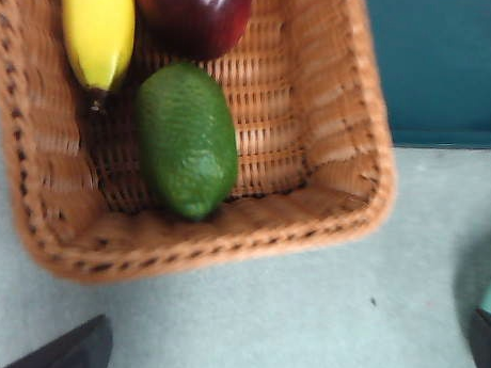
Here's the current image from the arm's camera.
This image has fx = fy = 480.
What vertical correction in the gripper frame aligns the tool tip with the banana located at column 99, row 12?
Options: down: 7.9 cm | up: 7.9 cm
up: 7.9 cm
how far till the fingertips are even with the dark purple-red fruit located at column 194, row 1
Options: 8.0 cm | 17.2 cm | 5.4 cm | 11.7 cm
17.2 cm
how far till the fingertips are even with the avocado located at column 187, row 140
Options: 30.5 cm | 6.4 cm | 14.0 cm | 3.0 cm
14.0 cm
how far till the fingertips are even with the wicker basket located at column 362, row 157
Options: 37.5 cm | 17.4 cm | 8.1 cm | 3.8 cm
17.4 cm
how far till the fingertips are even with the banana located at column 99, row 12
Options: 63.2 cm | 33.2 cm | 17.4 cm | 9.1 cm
17.4 cm
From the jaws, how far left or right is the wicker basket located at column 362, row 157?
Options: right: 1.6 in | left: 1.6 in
right: 1.6 in
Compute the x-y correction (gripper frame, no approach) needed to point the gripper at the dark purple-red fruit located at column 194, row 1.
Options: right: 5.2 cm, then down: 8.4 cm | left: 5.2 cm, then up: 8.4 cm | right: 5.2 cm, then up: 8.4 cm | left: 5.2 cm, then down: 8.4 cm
left: 5.2 cm, then up: 8.4 cm
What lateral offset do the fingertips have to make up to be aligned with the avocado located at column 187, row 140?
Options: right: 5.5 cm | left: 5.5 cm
left: 5.5 cm
